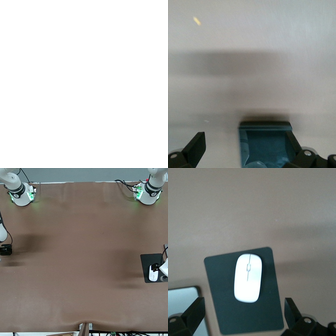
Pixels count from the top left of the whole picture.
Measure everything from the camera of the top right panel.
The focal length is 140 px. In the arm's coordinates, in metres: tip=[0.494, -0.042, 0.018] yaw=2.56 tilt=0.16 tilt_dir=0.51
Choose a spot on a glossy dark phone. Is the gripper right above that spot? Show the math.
Glossy dark phone: pixel (265, 143)
Spot straight below the gripper: (247, 125)
Error right in the picture ≈ 0.026 m
Error up in the picture ≈ -0.026 m
Picture right, in the arm's axes = (cos(yaw), sin(yaw)) = (cos(2.56), sin(2.56)) = (-0.836, 0.549)
Picture up, in the arm's axes = (-sin(yaw), cos(yaw)) = (-0.549, -0.836)
Move = error right × picture right + error up × picture up = 0.026 × (-0.836, 0.549) + (-0.026) × (-0.549, -0.836) = (-0.007, 0.036) m
Goal = tip + move = (0.494, -0.042) + (-0.007, 0.036) = (0.487, -0.006) m
Length of the move = √((-0.007)² + 0.036²) = 0.037 m
Lined up (within 0.02 m)? 0.037 ≥ 0.02, so no
